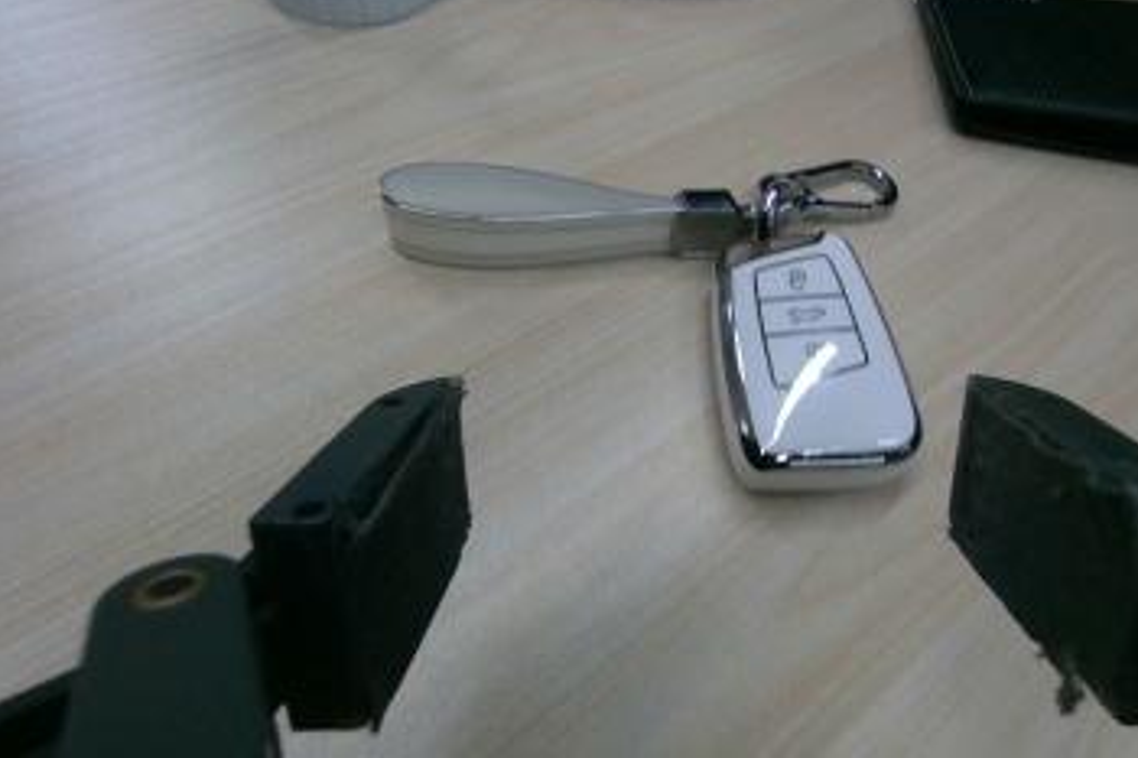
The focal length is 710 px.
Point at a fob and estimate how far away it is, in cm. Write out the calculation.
Position in the image: (817, 401)
Endpoints: (716, 376), (896, 354)
Span in pixels = √((896 − 716)² + (376 − 354)²) = 181 px
True span ≈ 4.0 cm
Distance from the camera = focal length × true span ÷ span in pixels = 710 × 4.0 ÷ 181 = 15.7 cm
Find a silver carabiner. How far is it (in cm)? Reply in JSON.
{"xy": [791, 203], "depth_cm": 19.6}
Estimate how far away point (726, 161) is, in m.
0.216
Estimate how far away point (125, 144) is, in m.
0.188
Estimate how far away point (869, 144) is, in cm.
23.1
